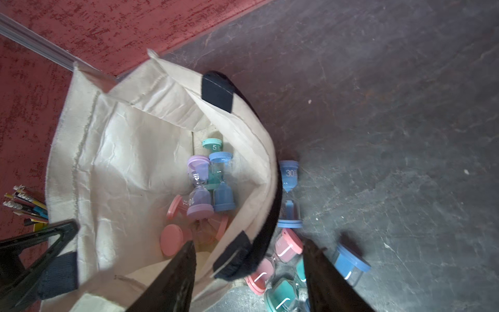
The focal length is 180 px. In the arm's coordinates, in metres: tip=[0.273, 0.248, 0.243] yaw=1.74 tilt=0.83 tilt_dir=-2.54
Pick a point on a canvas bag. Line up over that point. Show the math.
Canvas bag: pixel (134, 127)
Spot straight below the gripper: (301, 223)
Offset right in the picture ≈ -0.230 m
Offset up in the picture ≈ 0.137 m
Picture right, in the arm's axes = (cos(yaw), sin(yaw)) = (cos(1.74), sin(1.74)) = (-0.168, 0.986)
Picture up, in the arm's axes = (-sin(yaw), cos(yaw)) = (-0.986, -0.168)
Move = offset right × picture right + offset up × picture up = -0.230 × (-0.168, 0.986) + 0.137 × (-0.986, -0.168) = (-0.096, -0.250) m
Target = tip + move = (0.273, 0.248) + (-0.096, -0.250) = (0.177, -0.002) m
Length of the move = √((-0.096)² + (-0.250)²) = 0.268 m
Already lined up (within 0.02 m)? 0.268 ≥ 0.02, so no
